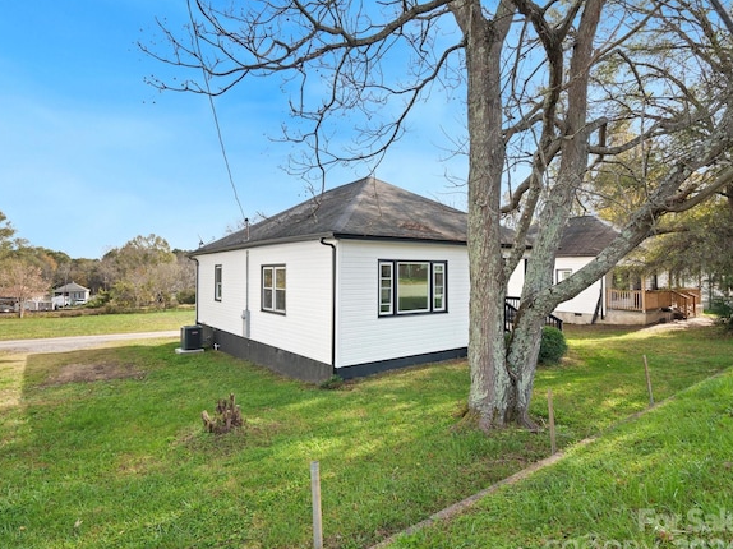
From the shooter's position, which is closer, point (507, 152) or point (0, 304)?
point (507, 152)

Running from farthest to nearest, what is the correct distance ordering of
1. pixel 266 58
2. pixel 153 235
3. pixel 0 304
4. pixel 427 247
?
1. pixel 153 235
2. pixel 0 304
3. pixel 427 247
4. pixel 266 58

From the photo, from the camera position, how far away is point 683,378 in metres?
7.82

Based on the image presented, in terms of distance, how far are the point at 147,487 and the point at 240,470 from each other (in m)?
0.89

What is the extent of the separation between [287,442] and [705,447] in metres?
4.26

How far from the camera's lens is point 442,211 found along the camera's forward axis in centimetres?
1208

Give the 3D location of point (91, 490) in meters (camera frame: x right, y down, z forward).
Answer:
(-2.71, 2.13, 3.84)

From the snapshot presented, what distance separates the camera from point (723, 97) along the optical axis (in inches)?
187

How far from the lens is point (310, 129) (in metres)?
5.13

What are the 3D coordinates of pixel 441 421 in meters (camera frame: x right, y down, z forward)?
(1.03, 2.03, 5.45)

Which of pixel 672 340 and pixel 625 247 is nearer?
pixel 625 247

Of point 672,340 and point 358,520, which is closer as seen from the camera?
point 358,520

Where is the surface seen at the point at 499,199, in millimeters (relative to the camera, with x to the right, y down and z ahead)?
(1731, -968, 5166)

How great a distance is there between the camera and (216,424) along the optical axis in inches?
208

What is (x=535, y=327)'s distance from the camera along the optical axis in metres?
5.28

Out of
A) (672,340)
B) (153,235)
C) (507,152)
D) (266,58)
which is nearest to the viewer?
(266,58)

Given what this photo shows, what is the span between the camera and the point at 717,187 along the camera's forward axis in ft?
13.7

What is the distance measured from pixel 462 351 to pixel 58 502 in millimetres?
8442

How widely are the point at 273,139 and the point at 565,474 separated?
4788 mm

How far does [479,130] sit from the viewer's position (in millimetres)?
5114

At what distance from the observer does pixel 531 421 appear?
17.2ft

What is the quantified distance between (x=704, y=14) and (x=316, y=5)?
560 centimetres

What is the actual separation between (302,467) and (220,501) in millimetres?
907
